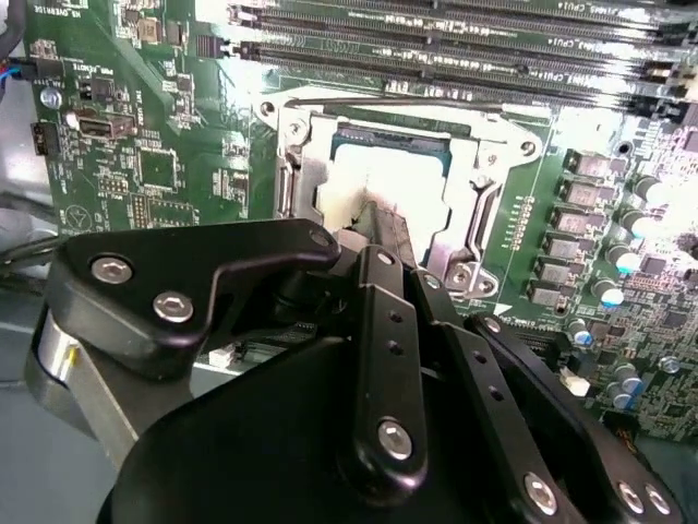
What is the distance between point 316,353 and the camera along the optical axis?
0.086 m

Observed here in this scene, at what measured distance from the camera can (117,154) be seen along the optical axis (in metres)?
0.177

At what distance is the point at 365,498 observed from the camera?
6.1 centimetres

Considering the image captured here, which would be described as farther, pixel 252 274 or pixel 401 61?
pixel 401 61

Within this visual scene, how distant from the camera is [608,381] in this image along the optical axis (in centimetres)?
18.9

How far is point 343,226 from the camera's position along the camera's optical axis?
0.549 ft

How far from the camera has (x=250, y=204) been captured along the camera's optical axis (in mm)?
177

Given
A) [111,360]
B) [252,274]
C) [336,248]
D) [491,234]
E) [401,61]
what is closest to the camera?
[111,360]

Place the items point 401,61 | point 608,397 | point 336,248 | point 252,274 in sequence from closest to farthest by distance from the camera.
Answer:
point 252,274 < point 336,248 < point 401,61 < point 608,397

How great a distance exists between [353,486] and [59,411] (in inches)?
2.32

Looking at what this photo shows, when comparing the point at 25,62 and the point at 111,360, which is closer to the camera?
the point at 111,360

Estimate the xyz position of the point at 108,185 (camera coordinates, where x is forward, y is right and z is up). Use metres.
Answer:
(0.183, -0.102, 0.031)

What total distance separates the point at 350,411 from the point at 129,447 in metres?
0.034

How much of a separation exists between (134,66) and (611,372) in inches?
9.12

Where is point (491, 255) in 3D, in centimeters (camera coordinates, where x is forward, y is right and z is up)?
(17.2, 5.7, 0.1)

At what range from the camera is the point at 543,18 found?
134mm

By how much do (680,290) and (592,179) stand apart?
0.061 m

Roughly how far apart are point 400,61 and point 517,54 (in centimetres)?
3.8

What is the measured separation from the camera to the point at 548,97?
14.3 centimetres

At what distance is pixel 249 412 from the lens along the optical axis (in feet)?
0.222

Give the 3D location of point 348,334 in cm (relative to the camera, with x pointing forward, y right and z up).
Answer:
(9.8, 0.0, -1.7)

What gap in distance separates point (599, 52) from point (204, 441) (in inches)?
6.11

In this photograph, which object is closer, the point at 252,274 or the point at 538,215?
the point at 252,274
